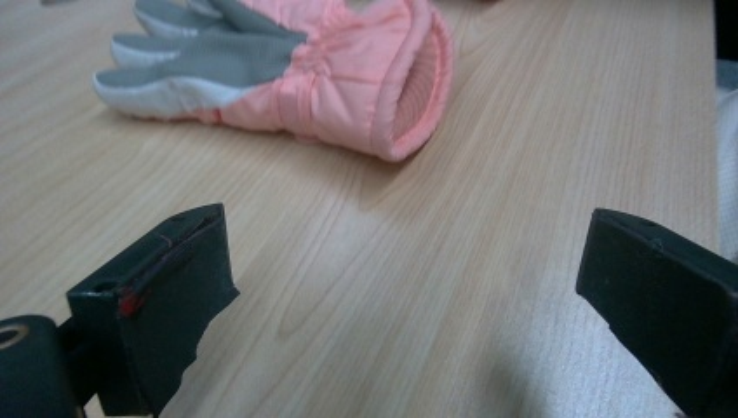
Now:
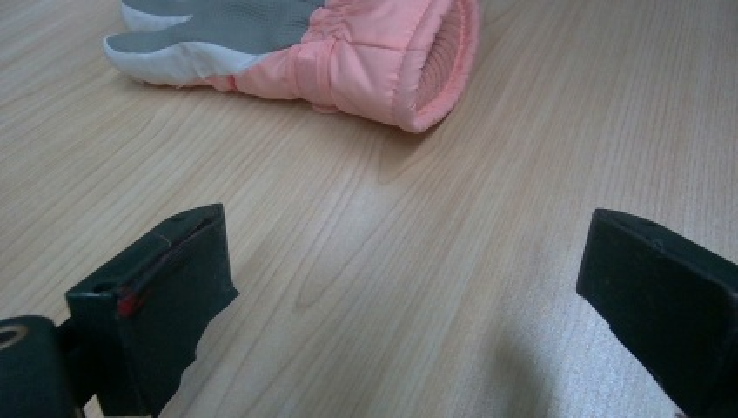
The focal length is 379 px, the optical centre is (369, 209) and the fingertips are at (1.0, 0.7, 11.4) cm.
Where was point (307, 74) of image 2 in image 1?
[289, 106]
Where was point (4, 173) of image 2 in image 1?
out of view
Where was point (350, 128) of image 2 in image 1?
[332, 157]
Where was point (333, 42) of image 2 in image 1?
[313, 76]
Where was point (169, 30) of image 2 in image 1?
[157, 66]
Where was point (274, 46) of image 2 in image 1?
[258, 80]
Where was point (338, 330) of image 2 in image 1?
[320, 356]
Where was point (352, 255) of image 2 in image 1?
[333, 282]
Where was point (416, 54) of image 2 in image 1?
[392, 87]
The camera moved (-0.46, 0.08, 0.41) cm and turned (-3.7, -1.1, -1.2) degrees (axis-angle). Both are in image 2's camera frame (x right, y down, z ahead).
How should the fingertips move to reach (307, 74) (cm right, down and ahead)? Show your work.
Match in image 1: (289, 106)
Lens distortion: small
With the camera's turn undone = (289, 106) rotated by (3.7, 1.1, 1.2) degrees = (298, 78)
Disparity in x = 298 - 307 = -9 px, too small to triangulate
Estimated depth: about 16.6 cm
Right of the camera = (x - centre x) * depth / focal length = (307 - 369) * 16.6 / 379 = -2.7 cm
Down from the camera = (y - centre y) * depth / focal length = (74 - 209) * 16.6 / 379 = -5.9 cm
Offset = (right, down, depth) - fingertips = (-2.7, -5.9, 16.6) - (1.0, 0.7, 11.4) = (-3.7, -6.6, 5.2) cm
Would the fingertips close on that exact spot? no
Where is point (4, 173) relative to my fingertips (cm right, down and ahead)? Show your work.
Match in image 1: out of view, so can't triangulate
Estimated depth: about 18.3 cm
Right of the camera: about -17.8 cm
Down from the camera: about -1.8 cm
Offset = (right, down, depth) - fingertips = (-17.8, -1.8, 18.3) - (1.0, 0.7, 11.4) = (-18.8, -2.5, 6.9) cm
Would the fingertips close on that exact spot? no
